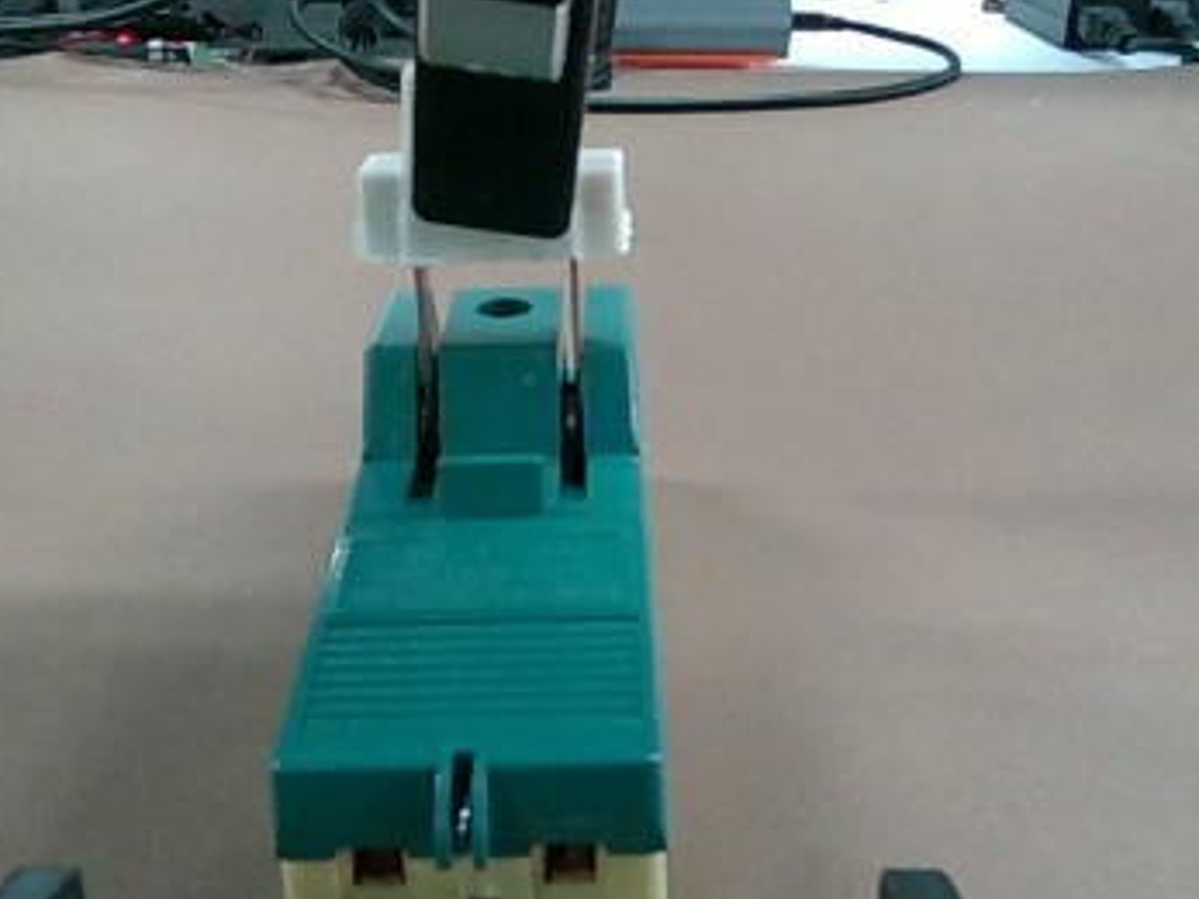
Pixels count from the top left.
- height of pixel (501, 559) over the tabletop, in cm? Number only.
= 2.9
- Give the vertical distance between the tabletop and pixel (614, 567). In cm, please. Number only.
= 3.0
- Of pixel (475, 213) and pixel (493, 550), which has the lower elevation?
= pixel (493, 550)
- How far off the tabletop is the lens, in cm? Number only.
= 12.2
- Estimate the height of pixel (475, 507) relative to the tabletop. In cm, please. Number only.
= 3.1
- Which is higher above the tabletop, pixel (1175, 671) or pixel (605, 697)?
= pixel (605, 697)
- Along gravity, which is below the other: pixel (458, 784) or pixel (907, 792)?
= pixel (907, 792)
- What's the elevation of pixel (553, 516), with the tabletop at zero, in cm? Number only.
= 3.0
